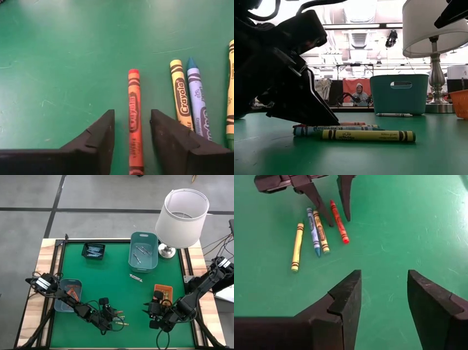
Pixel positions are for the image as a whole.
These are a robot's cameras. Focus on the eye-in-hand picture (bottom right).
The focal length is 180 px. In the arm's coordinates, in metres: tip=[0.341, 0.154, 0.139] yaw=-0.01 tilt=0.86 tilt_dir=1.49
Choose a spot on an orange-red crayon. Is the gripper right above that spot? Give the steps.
Orange-red crayon: pixel (337, 221)
Where the gripper would land: (369, 316)
Offset right in the image ≈ -0.052 m
Offset up in the image ≈ 0.146 m
Image right, in the arm's axes = (cos(yaw), sin(yaw)) = (cos(-0.01), sin(-0.01)) = (1.000, -0.010)
Image up, in the arm's axes = (-sin(yaw), cos(yaw)) = (0.010, 1.000)
Move = offset right × image right + offset up × image up = -0.052 × (1.000, -0.010) + 0.146 × (0.010, 1.000) = (-0.051, 0.147) m
Goal = tip + move = (0.341, 0.154) + (-0.051, 0.147) = (0.290, 0.301) m
Distance to move = √((-0.051)² + 0.147²) = 0.156 m
Lined up (within 0.02 m)? 0.156 ≥ 0.02, so no
